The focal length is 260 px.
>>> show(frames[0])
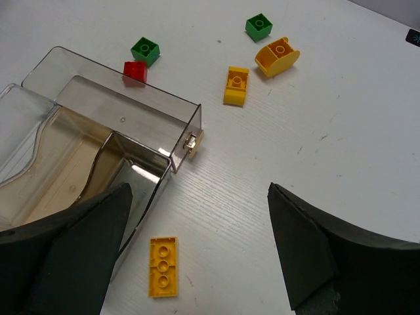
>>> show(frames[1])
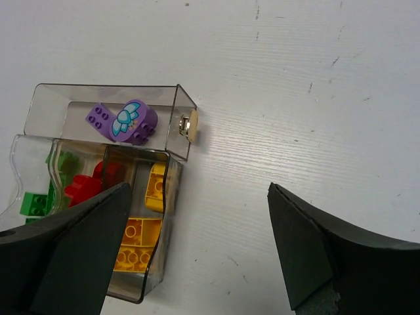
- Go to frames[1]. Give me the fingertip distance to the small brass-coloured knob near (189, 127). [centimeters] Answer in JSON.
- {"answer_cm": 16.5}
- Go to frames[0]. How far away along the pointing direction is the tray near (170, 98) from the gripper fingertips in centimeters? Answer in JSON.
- {"answer_cm": 19.4}
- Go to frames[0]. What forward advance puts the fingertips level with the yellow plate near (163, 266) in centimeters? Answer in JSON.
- {"answer_cm": 1.2}
